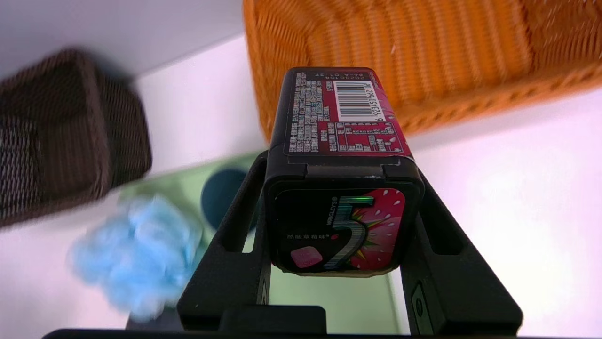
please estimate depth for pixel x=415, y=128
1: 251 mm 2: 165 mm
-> 1
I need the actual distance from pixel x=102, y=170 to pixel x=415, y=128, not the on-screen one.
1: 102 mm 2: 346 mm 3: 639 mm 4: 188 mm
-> 2
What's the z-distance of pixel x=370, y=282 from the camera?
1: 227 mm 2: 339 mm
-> 2
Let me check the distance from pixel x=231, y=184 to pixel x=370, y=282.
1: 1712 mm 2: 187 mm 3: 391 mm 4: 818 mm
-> 2
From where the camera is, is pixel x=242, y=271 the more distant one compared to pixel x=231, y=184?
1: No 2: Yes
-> 1
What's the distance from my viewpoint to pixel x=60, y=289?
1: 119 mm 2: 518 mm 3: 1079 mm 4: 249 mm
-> 2
